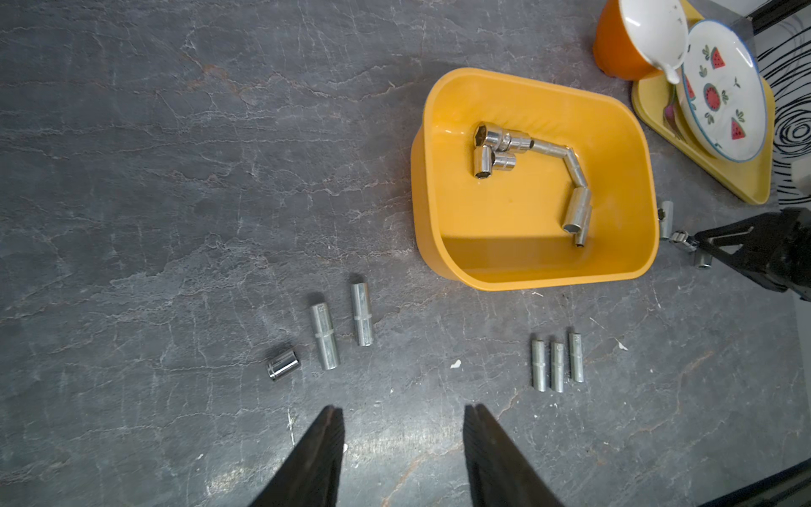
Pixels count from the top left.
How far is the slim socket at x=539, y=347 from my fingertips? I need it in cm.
24.0
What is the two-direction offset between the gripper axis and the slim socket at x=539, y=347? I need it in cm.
13.9 right, 12.0 down
